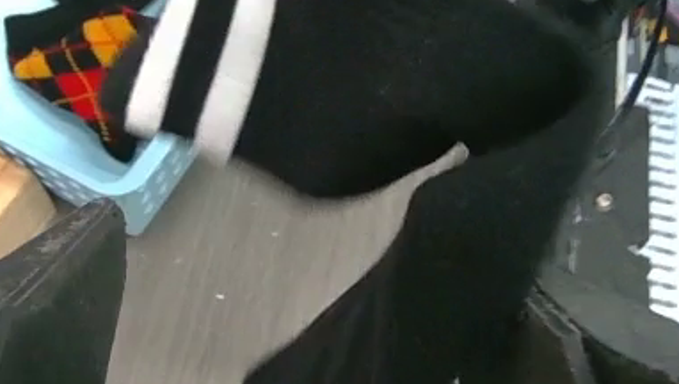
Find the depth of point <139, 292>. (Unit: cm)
44.4 centimeters
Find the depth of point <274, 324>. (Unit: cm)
44.2 centimeters
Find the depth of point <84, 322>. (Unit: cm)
12.0 centimeters
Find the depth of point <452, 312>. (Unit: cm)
11.2 centimeters
